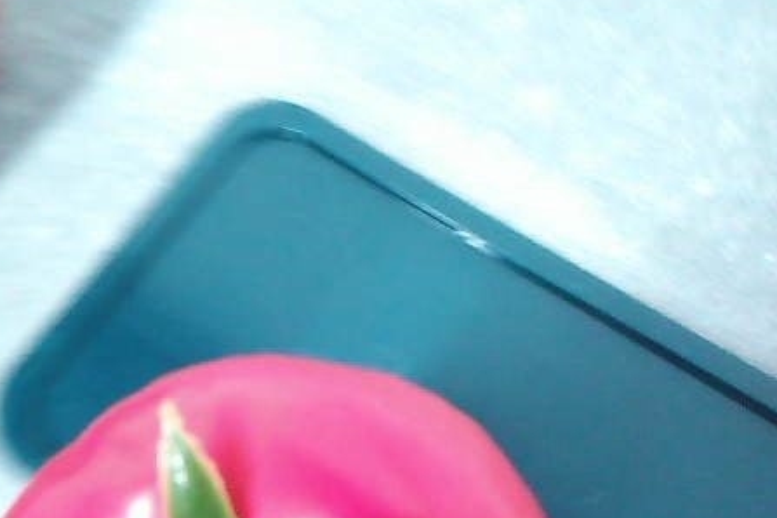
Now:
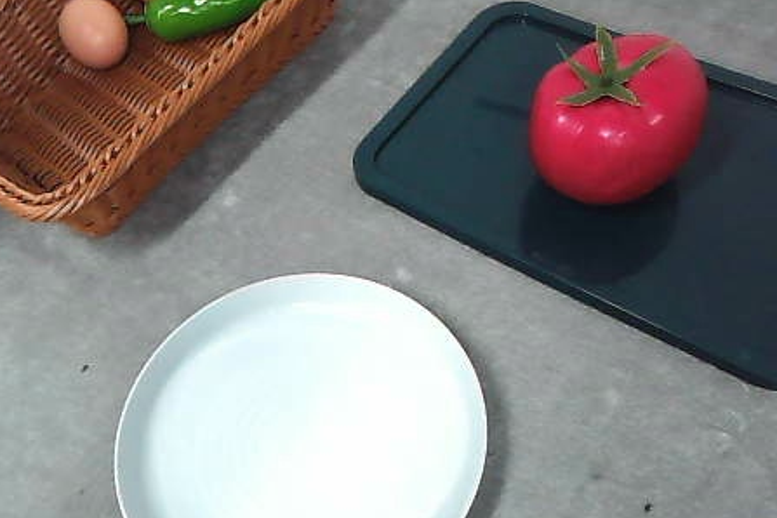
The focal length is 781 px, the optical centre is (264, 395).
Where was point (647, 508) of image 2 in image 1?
out of view
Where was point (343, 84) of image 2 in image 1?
out of view
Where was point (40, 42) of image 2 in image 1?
out of view
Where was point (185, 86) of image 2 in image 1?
out of view
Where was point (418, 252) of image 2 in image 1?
out of view
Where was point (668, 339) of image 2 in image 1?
out of view
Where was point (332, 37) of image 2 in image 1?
out of view
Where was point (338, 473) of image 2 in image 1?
out of view
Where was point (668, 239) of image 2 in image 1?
out of view
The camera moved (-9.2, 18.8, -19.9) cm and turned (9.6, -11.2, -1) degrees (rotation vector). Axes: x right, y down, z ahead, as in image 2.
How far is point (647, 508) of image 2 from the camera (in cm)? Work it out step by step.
Match in image 1: out of view, so can't triangulate
Estimated depth ≈ 34.6 cm
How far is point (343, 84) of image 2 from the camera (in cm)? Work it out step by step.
Match in image 1: out of view, so can't triangulate
Estimated depth ≈ 50.6 cm
